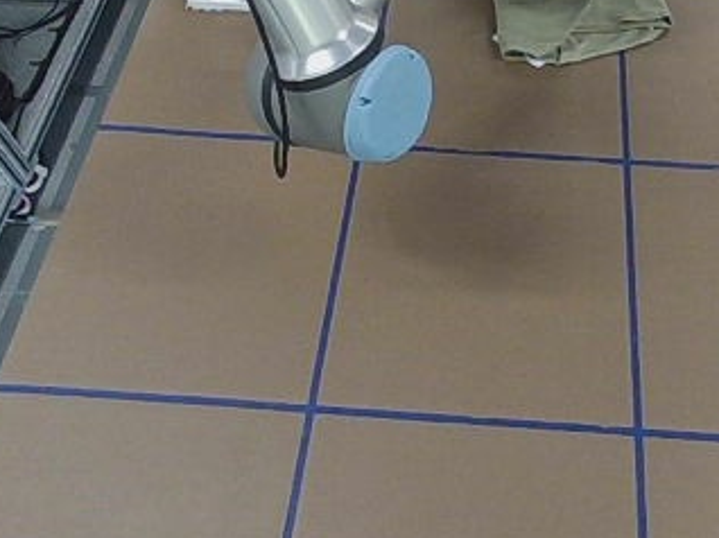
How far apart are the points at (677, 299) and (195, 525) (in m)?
0.65
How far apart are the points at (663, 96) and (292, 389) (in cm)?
70.8
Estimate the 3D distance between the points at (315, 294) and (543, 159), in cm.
38.5
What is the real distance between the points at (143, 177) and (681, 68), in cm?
84.4
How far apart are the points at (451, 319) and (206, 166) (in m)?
0.44
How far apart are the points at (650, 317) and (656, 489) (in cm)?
21.8
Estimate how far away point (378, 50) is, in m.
0.80
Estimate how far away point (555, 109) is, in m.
1.29
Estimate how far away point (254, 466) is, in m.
0.98
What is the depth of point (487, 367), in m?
1.05
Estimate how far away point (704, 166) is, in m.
1.23
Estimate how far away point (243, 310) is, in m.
1.09
